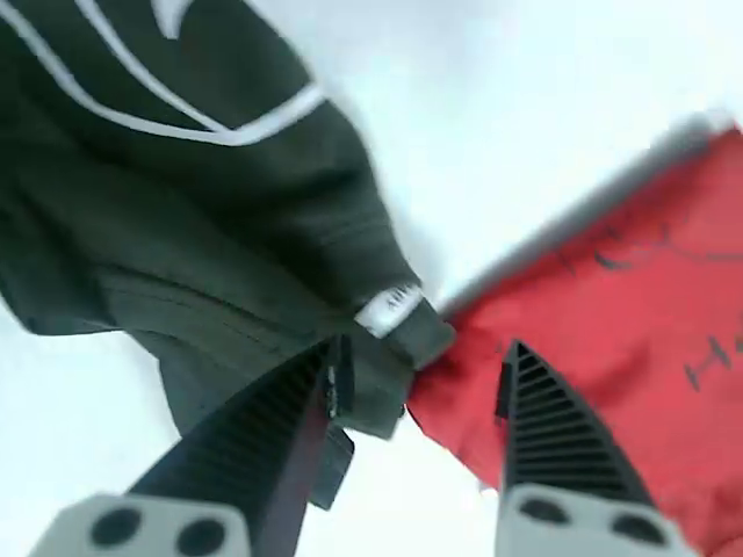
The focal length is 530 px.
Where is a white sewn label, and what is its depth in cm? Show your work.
Position in the image: (392, 304)
Endpoints: (377, 293), (403, 319)
Size in the image = √((403 - 377)² + (319 - 293)²) = 37 px
Actual size ≈ 1.2 cm
Depth = focal length · actual size / size in the image = 530 · 1.2 / 37 = 17.2 cm
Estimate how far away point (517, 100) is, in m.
0.169
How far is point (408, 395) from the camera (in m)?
0.183
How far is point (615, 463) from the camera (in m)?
0.087
